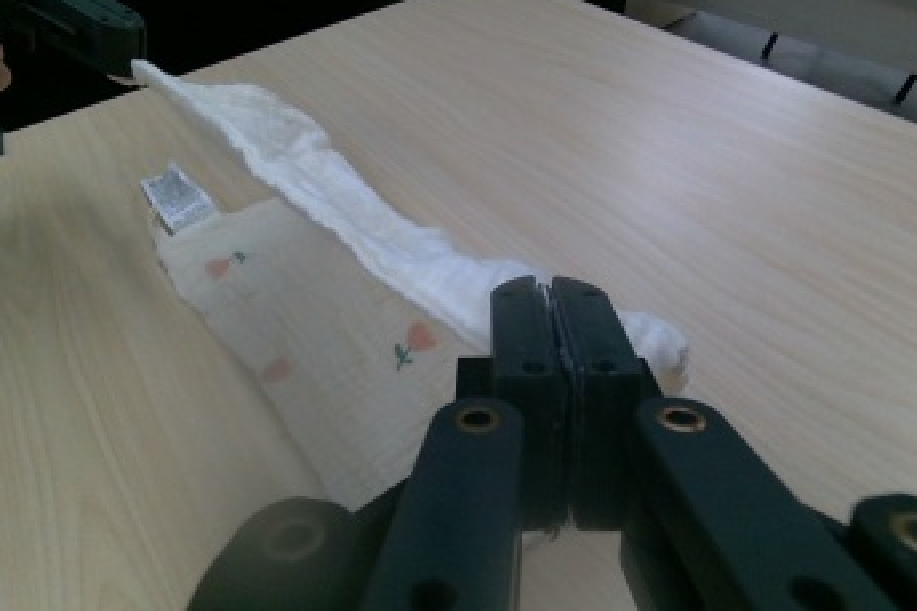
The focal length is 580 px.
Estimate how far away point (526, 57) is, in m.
0.507
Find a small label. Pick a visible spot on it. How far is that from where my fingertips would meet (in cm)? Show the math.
Where the fingertips would meet: at (538, 324), depth ≈ 11.2 cm
Small label: at (179, 204), depth ≈ 38.4 cm
Ahead = object depth - fingertip depth = 38.4 - 11.2 = 27.2 cm
Right of the fingertips ≈ -21.7 cm
Down from the fingertips ≈ -6.4 cm
Total distance = √(ahead² + right² + down²) = √(27.2² + (-21.7)² + (-6.4)²) = 35.4 cm
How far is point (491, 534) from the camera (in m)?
0.051
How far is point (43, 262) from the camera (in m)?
0.352
